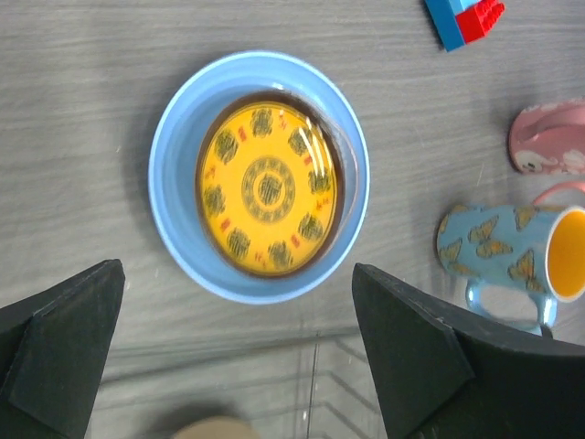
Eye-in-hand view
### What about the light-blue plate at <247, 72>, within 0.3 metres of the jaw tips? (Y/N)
Y

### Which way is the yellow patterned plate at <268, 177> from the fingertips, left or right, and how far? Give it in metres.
right 0.024 metres

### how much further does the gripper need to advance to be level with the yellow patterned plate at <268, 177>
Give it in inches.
6.1 inches

